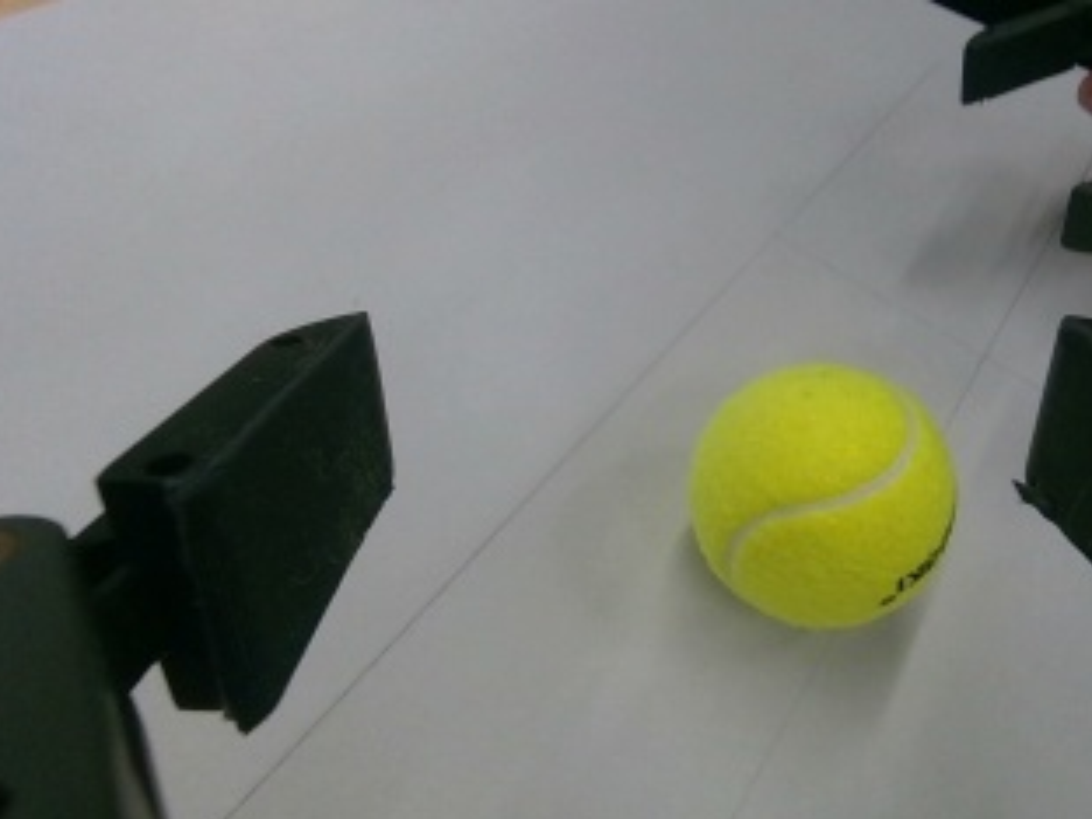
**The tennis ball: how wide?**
Around 6.2 cm

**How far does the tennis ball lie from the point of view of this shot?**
Around 16.7 cm

